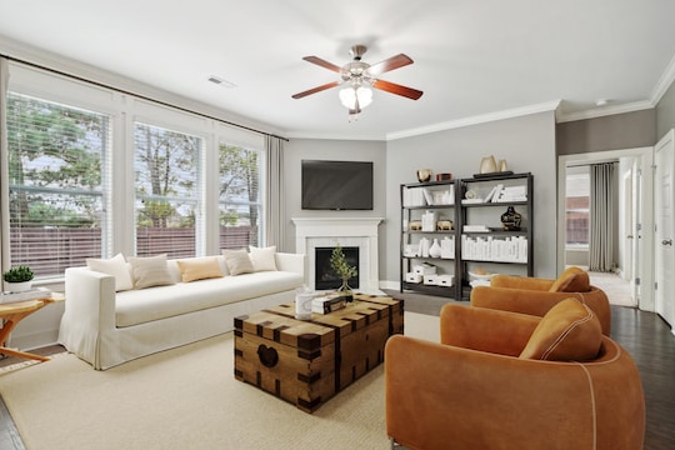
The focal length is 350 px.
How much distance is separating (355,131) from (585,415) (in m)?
5.12

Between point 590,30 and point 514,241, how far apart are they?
8.25 feet

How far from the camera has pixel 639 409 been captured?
1123mm

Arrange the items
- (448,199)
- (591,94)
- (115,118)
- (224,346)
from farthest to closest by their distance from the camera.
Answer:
(448,199)
(591,94)
(115,118)
(224,346)

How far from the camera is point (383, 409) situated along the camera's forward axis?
202 centimetres

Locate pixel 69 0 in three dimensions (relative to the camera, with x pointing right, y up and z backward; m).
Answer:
(-1.85, 1.54, -2.31)

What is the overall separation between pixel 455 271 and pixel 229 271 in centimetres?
309

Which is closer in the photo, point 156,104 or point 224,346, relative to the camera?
point 224,346

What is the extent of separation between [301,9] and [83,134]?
8.21 feet

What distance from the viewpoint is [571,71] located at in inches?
142

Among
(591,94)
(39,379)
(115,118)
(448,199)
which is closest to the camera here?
(39,379)

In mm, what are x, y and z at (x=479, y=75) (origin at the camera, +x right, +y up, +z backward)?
(1430, 1517, -3647)

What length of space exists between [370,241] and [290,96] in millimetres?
2714

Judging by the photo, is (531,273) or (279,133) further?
(279,133)

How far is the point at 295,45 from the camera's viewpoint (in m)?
2.96

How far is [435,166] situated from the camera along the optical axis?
5456 millimetres

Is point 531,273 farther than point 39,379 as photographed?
Yes

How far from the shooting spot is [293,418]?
1890 millimetres

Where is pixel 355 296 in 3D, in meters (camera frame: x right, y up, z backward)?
(0.15, -0.63, -3.07)

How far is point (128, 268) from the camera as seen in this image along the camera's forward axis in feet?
10.6

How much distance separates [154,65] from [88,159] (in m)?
1.14

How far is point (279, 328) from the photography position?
2160 mm

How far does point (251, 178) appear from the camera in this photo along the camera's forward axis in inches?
204
